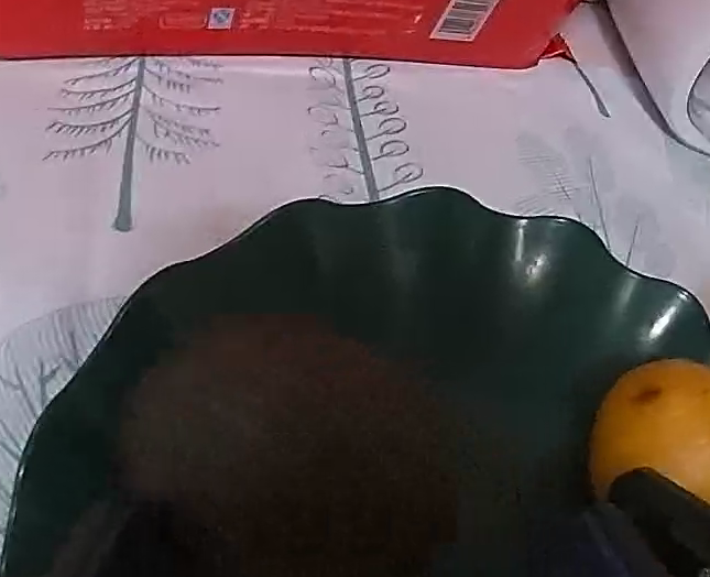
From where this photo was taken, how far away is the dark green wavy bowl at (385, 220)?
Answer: 196 millimetres.
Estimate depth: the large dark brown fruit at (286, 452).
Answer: 117 millimetres.
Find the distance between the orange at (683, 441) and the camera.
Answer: 152 millimetres.
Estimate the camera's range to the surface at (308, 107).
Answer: 255 millimetres.
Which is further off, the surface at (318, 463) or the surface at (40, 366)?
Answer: The surface at (40, 366).
